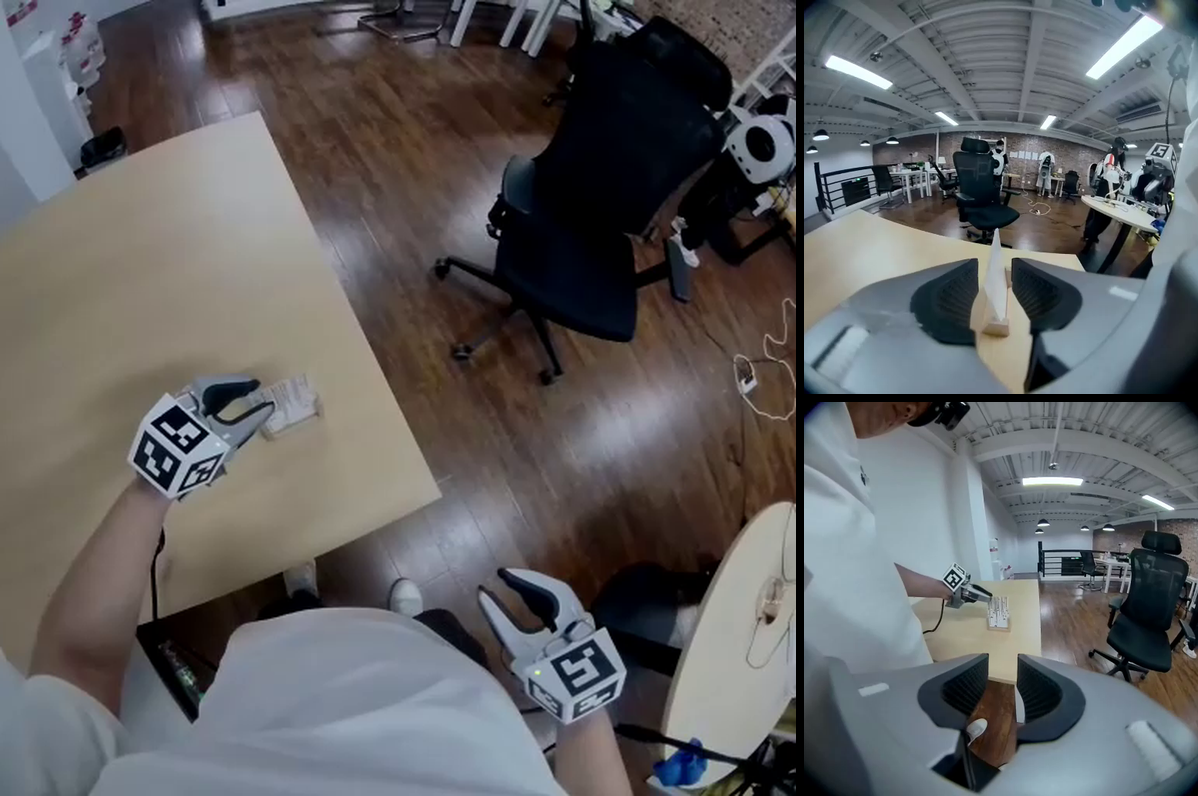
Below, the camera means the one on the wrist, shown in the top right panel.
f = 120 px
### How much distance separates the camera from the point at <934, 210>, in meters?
2.083

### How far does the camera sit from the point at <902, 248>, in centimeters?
24.1

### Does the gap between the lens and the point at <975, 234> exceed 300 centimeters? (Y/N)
N

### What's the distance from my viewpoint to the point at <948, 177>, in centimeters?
280.0

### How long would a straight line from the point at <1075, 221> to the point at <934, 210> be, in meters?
2.894

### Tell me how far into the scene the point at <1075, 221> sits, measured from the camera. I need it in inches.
87.4

